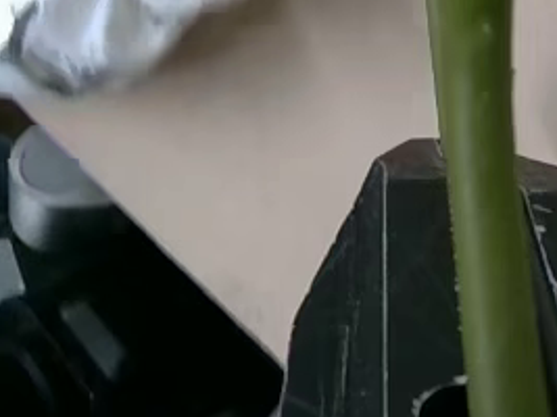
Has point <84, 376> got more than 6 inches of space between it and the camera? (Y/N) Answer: Y
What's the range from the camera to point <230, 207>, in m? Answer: 0.172 metres
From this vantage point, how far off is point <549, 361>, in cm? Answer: 6.1 centimetres
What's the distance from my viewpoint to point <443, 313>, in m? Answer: 0.063 metres
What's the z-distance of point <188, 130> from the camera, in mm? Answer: 177 millimetres
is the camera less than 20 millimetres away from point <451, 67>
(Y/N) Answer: N
